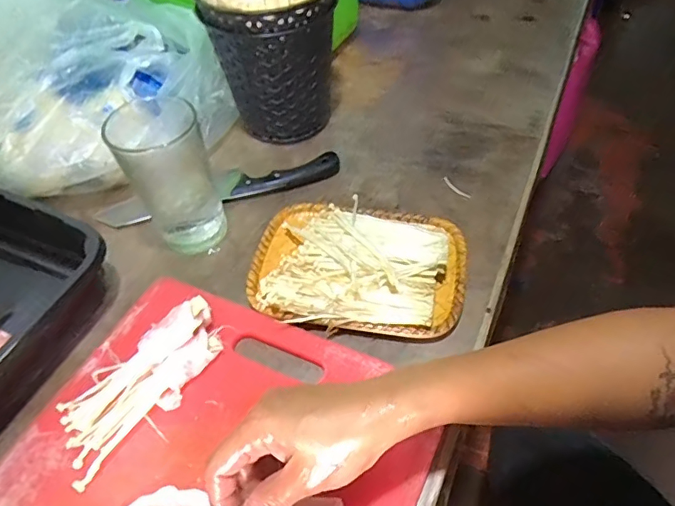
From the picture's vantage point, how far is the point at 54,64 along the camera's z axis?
0.494 metres

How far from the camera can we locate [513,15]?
2.273 feet

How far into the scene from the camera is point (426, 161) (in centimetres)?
53.3

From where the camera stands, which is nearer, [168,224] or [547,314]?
[168,224]

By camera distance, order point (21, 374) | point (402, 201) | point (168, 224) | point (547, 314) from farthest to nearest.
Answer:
point (547, 314)
point (402, 201)
point (168, 224)
point (21, 374)

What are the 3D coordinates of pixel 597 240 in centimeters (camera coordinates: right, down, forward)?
(84.7, -4.0, 158.6)

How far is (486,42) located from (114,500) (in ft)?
2.216

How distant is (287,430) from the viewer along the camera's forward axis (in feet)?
0.882

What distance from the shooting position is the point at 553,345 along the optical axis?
0.293m

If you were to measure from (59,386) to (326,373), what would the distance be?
20.8cm

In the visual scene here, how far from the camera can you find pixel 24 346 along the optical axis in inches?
15.56

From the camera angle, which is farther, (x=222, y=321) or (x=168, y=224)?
(x=168, y=224)

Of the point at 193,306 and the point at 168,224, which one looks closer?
the point at 193,306

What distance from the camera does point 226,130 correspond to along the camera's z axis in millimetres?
568

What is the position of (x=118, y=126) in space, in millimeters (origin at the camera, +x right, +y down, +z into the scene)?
(-200, -116, 470)

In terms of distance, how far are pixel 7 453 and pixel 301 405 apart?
23.5 cm

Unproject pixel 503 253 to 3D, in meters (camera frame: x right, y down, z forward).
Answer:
(0.152, 0.000, 0.450)

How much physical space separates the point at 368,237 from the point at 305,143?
179 mm

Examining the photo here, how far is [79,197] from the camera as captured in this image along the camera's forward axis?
0.527 meters

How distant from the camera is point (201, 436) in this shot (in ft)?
1.163

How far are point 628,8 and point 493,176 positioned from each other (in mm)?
1627

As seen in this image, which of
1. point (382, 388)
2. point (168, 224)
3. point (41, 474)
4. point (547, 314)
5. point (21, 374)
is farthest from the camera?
point (547, 314)

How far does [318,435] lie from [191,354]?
0.148 metres
